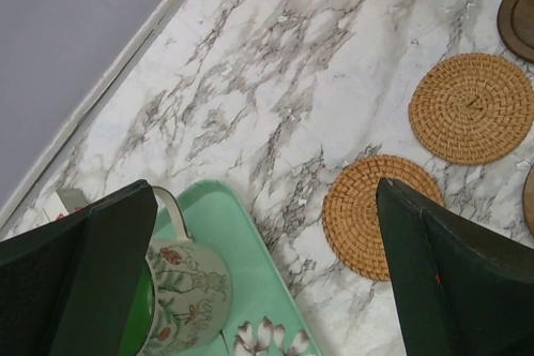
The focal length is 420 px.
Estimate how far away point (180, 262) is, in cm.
35.6
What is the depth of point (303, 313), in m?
0.376
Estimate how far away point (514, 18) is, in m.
0.355
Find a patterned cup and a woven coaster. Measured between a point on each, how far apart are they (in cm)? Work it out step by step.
Patterned cup: pixel (189, 296), depth: about 34.7 cm
Woven coaster: pixel (472, 106), depth: about 35.3 cm
Offset in the image plane: about 28.5 cm
Depth offset = 35.3 - 34.7 = 0.6 cm
Straight-line distance = sqrt(offset in the image plane^2 + depth offset^2) = sqrt(28.5^2 + 0.6^2) = 28.5 cm
